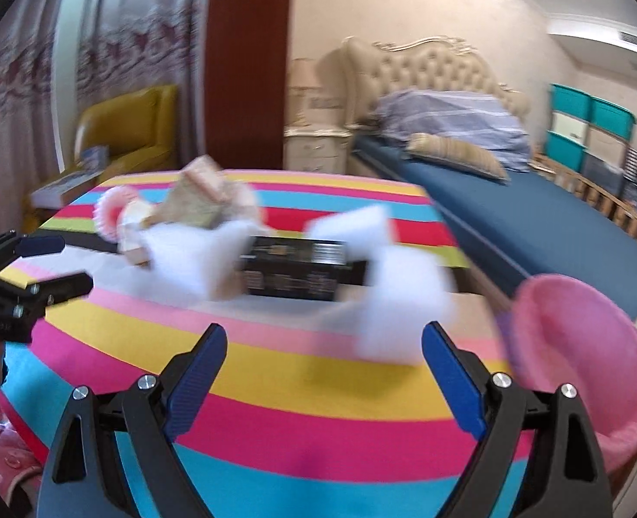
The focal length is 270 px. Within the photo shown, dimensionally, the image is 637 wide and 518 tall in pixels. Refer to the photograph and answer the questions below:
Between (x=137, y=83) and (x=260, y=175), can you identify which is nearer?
(x=260, y=175)

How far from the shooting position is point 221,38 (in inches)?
22.20

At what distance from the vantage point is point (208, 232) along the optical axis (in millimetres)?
218

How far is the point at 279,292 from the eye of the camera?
22.5cm

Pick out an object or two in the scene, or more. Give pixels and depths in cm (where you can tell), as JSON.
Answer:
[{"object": "black box", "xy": [299, 268], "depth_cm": 21.0}, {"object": "pink-lined bin", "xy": [586, 351]}]

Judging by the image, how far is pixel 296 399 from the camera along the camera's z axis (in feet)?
0.502

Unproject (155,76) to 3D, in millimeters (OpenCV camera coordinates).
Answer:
(-1167, -1281, 1296)

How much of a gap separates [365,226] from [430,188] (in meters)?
0.939

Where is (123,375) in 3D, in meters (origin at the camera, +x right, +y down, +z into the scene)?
(-0.146, 0.087, 0.147)

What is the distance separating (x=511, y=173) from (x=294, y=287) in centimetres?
181.2

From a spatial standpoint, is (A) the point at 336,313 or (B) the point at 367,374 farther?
(A) the point at 336,313

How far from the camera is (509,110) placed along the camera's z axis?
1.837 metres

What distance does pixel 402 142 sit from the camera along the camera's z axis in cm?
142.7

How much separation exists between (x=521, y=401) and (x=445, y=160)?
132.0cm

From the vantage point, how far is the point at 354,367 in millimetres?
175

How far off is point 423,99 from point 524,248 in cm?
125.7

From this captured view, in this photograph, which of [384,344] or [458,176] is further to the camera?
[458,176]

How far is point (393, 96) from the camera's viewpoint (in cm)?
145.0
